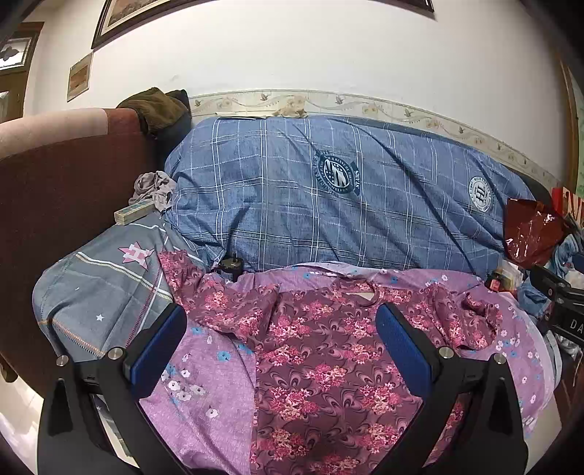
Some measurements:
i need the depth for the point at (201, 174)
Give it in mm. approx. 637 mm
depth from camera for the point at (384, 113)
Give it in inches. approx. 28.6 in
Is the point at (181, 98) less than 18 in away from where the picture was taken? no
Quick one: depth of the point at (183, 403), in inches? approx. 10.2 in
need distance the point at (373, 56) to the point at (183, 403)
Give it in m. approx. 1.194 m
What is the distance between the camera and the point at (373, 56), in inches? approx. 24.8 in
